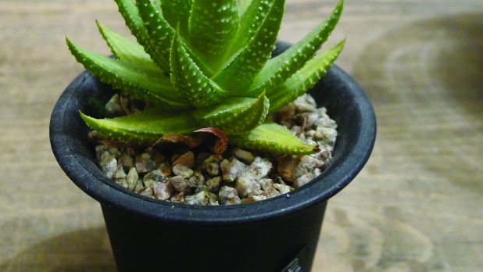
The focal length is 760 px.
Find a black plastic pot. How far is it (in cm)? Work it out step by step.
Location: (211, 247)
Edges: (117, 259), (364, 162)
Size in the image = √((364 - 117)² + (259 - 162)²) = 265 px
Real size ≈ 7.5 cm
Distance from the camera = focal length · real size / size in the image = 760 · 7.5 / 265 = 21.5 cm
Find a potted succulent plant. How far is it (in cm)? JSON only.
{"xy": [226, 105], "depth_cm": 21.3}
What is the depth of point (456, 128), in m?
0.277
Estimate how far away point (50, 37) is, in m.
0.314
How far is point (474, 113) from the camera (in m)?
0.281
